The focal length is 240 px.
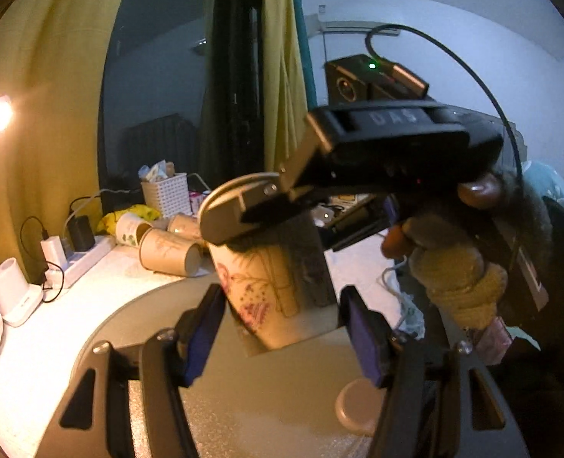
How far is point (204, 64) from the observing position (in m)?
1.001

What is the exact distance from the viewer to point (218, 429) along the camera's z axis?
12.3cm

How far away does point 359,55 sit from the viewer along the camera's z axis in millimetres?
119

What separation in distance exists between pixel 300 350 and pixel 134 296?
245mm

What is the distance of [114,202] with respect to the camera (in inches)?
19.16

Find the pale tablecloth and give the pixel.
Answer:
[33,366]

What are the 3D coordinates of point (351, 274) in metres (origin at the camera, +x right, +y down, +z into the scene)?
(0.102, 0.066, 0.330)

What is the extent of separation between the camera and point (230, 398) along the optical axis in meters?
0.152

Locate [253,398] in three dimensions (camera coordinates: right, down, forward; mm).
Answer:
(-22, 136, 153)

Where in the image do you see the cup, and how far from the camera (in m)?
(267, 290), 0.098 m

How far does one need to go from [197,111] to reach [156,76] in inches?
13.71

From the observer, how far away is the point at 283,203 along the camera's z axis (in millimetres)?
94

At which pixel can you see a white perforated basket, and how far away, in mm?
(165, 194), 527 mm

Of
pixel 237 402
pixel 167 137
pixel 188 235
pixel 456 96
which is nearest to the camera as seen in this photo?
pixel 237 402

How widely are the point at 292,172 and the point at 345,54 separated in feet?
7.968

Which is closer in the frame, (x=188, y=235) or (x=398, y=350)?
(x=398, y=350)

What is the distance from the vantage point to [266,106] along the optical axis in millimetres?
1113

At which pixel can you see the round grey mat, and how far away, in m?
(275, 405), 0.147 m

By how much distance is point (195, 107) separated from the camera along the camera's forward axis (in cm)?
101.8

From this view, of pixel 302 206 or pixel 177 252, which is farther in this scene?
pixel 177 252

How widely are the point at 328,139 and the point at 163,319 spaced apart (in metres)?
0.268

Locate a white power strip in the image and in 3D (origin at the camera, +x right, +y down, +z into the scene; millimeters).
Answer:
(85,261), at (-380, 62, 335)
